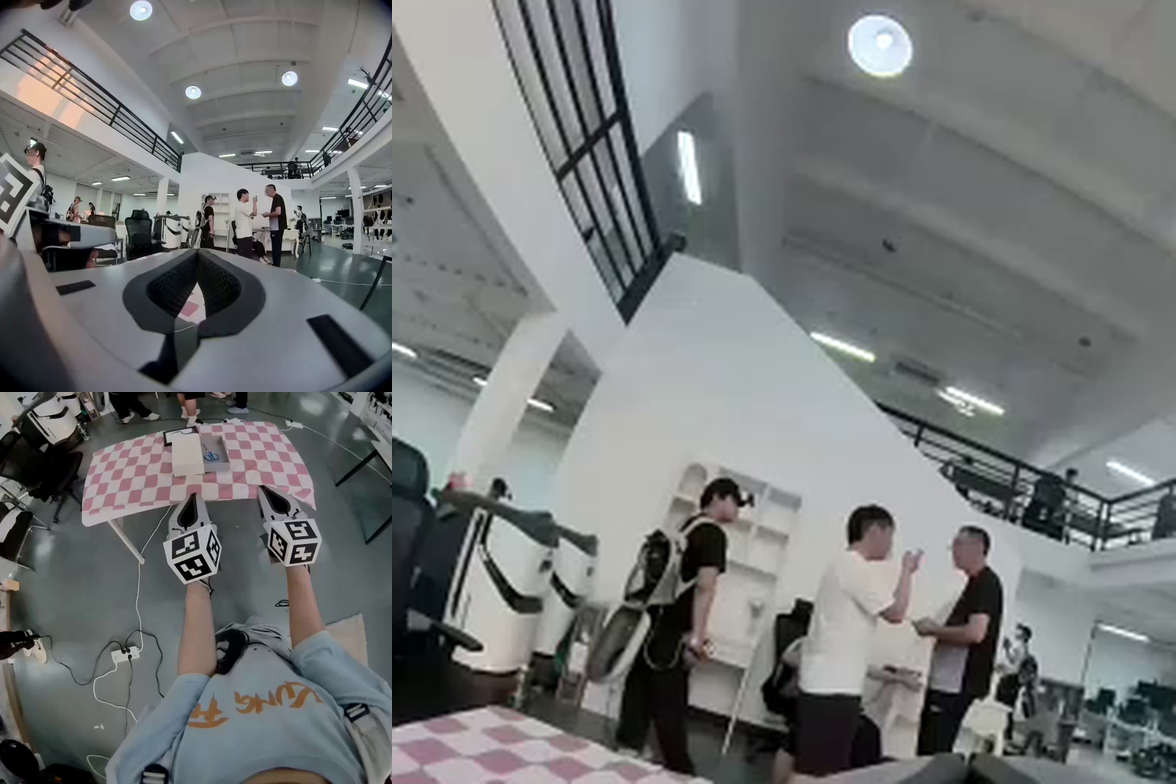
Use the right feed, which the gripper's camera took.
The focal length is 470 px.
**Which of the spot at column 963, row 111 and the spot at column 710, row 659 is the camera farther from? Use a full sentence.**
For the spot at column 963, row 111 versus the spot at column 710, row 659, the deeper object is the spot at column 963, row 111.

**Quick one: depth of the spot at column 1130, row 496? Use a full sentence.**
The camera is separated from the spot at column 1130, row 496 by 4.52m.

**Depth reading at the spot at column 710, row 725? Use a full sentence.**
The camera is separated from the spot at column 710, row 725 by 2.96m.

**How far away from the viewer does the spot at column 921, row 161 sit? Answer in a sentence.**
The distance from the camera to the spot at column 921, row 161 comes out to 5.17m.

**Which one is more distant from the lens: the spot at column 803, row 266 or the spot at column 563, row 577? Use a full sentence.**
Looking at the spot at column 803, row 266 and the spot at column 563, row 577, the one further back is the spot at column 803, row 266.

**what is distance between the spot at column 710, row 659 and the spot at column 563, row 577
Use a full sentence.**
The vector from the spot at column 710, row 659 to the spot at column 563, row 577 has a length of 1.14m.

